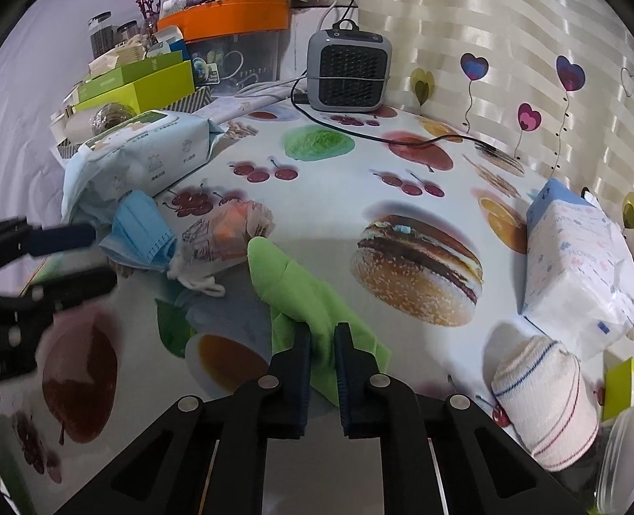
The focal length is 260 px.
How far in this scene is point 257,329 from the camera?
0.131 metres

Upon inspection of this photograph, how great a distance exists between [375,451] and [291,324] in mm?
74

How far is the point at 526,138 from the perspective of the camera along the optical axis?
0.295 m

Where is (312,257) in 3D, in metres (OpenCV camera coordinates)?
(-0.003, 0.000, 0.162)

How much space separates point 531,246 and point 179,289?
0.264 metres

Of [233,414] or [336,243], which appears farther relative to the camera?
[336,243]

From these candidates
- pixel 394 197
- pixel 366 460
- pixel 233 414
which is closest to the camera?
pixel 233 414

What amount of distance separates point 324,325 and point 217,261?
0.070 meters

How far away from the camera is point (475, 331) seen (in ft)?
0.428

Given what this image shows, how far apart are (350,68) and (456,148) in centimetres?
17.9

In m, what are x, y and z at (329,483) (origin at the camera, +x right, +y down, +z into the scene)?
(0.005, 0.099, 0.082)

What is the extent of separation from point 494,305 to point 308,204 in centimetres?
15.3

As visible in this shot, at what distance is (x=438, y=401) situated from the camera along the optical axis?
6.8 centimetres

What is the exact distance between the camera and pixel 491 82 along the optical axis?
26.4cm

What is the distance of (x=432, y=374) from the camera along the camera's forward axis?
116 mm

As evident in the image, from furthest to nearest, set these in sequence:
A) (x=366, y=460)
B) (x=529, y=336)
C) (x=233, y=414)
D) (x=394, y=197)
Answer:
(x=394, y=197) → (x=529, y=336) → (x=366, y=460) → (x=233, y=414)

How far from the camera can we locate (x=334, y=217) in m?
0.187

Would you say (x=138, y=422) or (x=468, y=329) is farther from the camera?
(x=468, y=329)

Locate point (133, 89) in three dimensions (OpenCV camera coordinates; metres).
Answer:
(-0.278, -0.258, 0.255)

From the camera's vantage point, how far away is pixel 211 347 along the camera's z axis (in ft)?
0.402

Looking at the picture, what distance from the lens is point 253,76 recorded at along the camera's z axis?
444 mm

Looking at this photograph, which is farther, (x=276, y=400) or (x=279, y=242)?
(x=279, y=242)

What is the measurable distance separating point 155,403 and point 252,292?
3.35 inches
